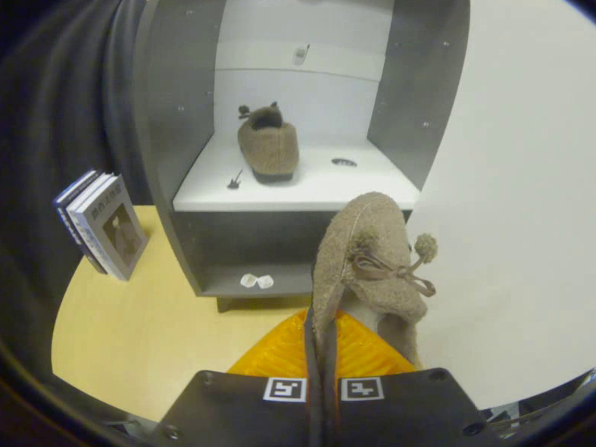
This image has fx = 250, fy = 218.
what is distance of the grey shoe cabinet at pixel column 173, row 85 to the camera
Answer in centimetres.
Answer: The estimated depth of the grey shoe cabinet at pixel column 173, row 85 from the camera is 20.7 cm.
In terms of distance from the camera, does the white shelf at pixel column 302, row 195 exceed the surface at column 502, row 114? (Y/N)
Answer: Y
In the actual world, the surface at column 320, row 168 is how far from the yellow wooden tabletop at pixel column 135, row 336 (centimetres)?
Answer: The estimated distance from the yellow wooden tabletop at pixel column 135, row 336 to the surface at column 320, row 168 is 52.9 cm.
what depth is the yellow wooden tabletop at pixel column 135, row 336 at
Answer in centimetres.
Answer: The yellow wooden tabletop at pixel column 135, row 336 lies at roughly 38.9 cm from the camera.
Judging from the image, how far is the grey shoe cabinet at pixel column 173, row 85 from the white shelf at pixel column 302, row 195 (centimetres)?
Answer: Between the grey shoe cabinet at pixel column 173, row 85 and the white shelf at pixel column 302, row 195, the distance is 21.3 cm.
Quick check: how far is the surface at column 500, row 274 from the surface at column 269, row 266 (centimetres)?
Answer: The distance from the surface at column 500, row 274 to the surface at column 269, row 266 is 36.7 cm.
